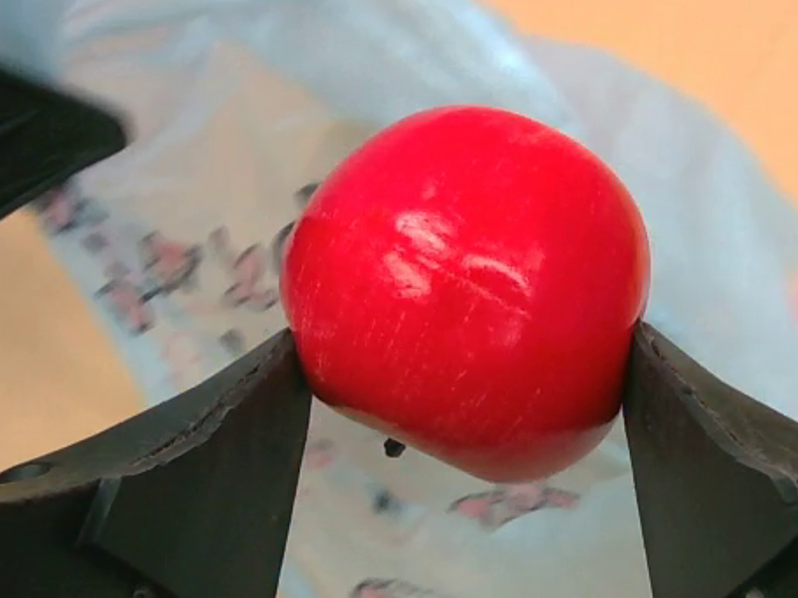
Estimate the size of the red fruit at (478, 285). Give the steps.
Actual size ≈ 6.7 cm
Edges: (309, 203), (627, 357)
Size in pixels = √((627 − 309)² + (357 − 203)²) = 353 px
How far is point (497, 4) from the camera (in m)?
0.502
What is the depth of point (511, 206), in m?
0.122
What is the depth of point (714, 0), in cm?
47.2
